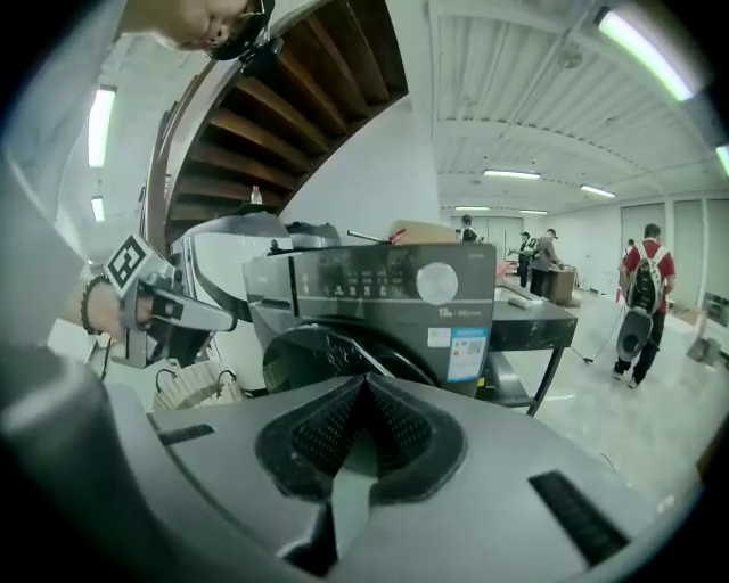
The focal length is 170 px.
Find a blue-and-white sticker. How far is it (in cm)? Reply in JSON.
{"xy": [464, 351], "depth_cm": 27.7}
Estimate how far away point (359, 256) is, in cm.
29.8
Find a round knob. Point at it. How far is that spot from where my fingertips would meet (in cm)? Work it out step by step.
Where the fingertips would meet: pixel (356, 371), depth ≈ 10.7 cm
Round knob: pixel (434, 282), depth ≈ 25.8 cm
Ahead = object depth − fingertip depth = 25.8 − 10.7 = 15.1 cm
Right of the fingertips ≈ 11.2 cm
Down from the fingertips ≈ -6.4 cm
Total distance = √(ahead² + right² + down²) = √(15.1² + 11.2² + (-6.4)²) = 19.9 cm
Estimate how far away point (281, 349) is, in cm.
36.1
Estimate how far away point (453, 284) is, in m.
0.251
